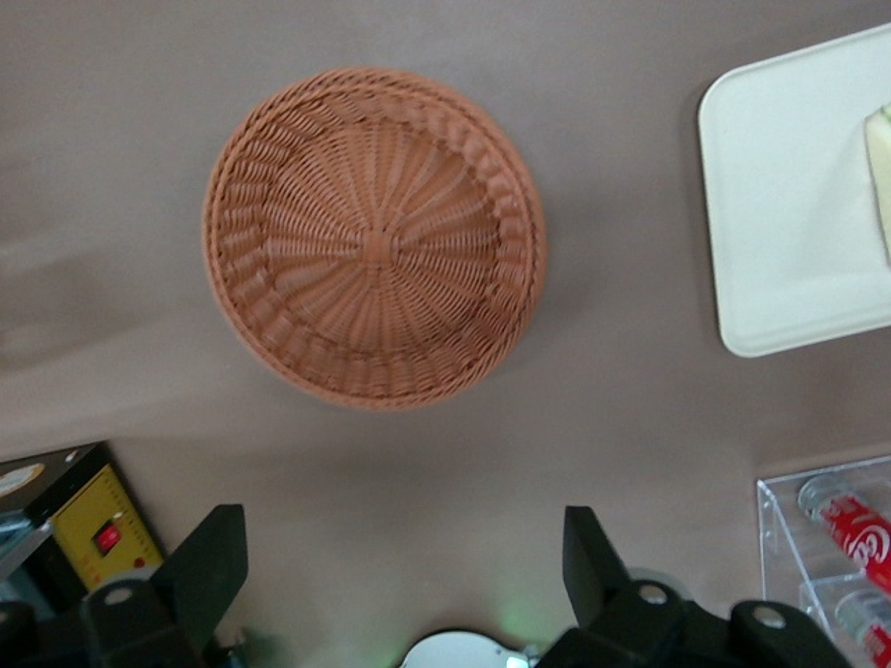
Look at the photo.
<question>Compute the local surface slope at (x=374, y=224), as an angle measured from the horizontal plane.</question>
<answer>2 deg.</answer>
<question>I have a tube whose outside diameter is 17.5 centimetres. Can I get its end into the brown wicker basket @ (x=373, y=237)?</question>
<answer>Yes.</answer>
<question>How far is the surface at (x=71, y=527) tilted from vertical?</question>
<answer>2 deg.</answer>
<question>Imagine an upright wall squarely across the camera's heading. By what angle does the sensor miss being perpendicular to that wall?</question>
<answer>21 deg.</answer>
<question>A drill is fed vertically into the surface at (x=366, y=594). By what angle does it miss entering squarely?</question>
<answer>0 deg.</answer>
